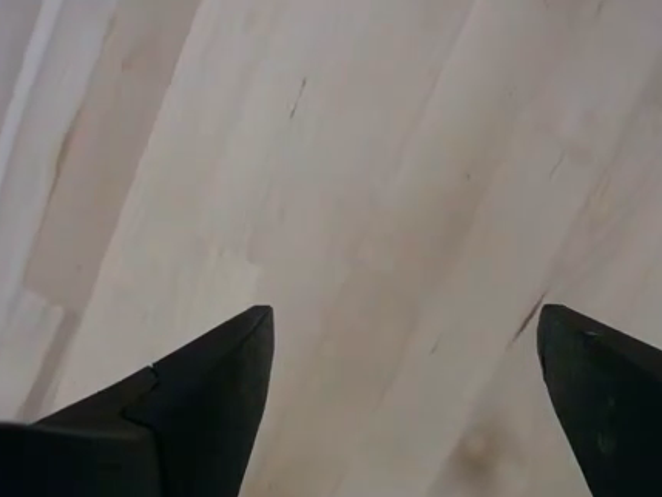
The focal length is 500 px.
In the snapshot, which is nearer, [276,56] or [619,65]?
[619,65]

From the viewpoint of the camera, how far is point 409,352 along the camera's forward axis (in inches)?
10.96

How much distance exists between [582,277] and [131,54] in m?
0.280

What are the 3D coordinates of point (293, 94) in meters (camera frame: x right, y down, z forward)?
(-0.020, -0.085, 0.276)

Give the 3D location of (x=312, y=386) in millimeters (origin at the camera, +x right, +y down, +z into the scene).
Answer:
(-10, 80, 292)

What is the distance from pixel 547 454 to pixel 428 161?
173 mm

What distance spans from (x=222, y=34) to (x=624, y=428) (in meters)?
0.277

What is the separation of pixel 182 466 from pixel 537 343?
64mm

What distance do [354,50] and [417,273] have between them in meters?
0.126

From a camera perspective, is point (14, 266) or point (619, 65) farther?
point (14, 266)

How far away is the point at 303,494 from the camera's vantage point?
0.300 meters

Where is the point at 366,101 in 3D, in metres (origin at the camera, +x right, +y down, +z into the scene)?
(0.019, -0.080, 0.269)

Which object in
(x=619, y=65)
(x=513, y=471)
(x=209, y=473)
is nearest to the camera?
(x=209, y=473)

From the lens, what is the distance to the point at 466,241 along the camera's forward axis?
10.47 inches

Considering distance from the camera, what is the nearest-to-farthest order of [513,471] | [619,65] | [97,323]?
[619,65] < [513,471] < [97,323]

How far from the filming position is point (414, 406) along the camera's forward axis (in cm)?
28.1

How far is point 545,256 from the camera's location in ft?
0.848

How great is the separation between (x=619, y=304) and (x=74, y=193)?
318 millimetres

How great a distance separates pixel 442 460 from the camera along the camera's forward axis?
281 millimetres

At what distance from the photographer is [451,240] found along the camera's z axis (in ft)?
0.877

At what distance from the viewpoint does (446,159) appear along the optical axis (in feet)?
0.865

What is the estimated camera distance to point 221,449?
0.079 meters
